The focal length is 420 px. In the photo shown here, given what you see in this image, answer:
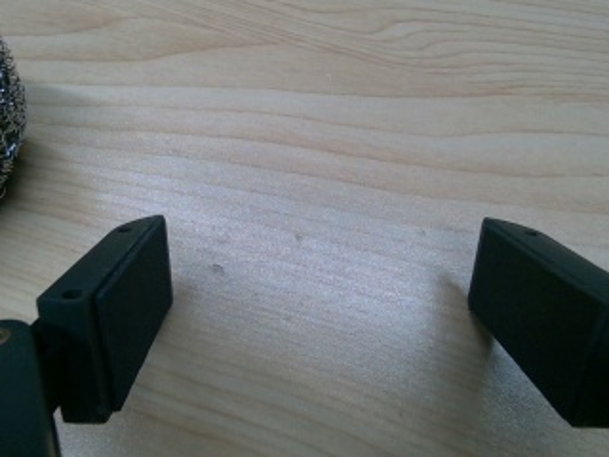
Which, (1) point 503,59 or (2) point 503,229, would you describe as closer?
(2) point 503,229

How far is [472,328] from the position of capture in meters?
0.102

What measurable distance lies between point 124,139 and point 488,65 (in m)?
0.123

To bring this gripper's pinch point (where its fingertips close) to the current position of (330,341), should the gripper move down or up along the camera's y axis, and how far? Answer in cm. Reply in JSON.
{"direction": "down", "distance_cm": 2.0}

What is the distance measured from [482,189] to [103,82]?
0.124 m

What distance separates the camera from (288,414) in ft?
0.297

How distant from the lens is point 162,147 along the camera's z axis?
123 millimetres

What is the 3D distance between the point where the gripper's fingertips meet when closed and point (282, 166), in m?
0.028

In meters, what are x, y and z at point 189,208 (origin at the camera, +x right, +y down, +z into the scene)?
(-0.032, -0.006, 0.114)

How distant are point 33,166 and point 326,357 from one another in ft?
0.329

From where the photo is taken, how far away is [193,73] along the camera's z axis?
0.138 m

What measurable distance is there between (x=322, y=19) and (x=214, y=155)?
0.071 meters

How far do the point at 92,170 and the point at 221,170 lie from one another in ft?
0.125

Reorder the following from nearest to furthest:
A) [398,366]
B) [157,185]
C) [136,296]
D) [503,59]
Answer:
1. [136,296]
2. [398,366]
3. [157,185]
4. [503,59]

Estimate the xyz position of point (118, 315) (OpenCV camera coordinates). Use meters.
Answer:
(-0.030, 0.014, 0.065)

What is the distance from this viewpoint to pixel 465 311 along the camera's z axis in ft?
0.340

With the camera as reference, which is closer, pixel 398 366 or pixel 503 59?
pixel 398 366

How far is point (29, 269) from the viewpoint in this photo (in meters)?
0.103

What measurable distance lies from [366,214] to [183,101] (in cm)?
6.9

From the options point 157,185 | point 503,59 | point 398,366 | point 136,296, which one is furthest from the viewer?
point 503,59

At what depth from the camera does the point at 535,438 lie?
91 millimetres

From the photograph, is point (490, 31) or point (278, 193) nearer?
point (278, 193)

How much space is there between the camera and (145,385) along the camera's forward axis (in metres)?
0.092

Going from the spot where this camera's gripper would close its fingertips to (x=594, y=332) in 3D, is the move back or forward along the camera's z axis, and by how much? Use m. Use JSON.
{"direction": "back", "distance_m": 0.050}

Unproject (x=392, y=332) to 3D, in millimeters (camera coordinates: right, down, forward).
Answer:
(21, 25, 100)

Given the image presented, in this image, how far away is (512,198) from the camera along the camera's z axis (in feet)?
0.393

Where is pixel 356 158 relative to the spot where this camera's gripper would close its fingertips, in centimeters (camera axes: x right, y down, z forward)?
(1.2, -2.7, 1.1)
